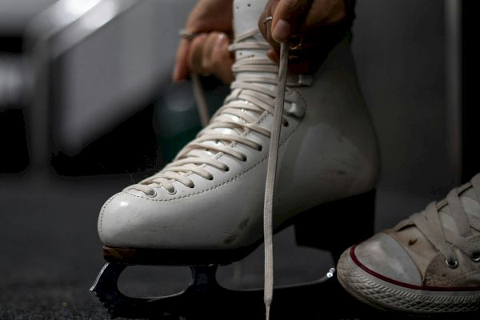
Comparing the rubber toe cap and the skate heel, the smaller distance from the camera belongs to the rubber toe cap.
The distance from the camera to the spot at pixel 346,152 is 0.76 metres.
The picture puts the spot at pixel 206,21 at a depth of 0.92 metres.
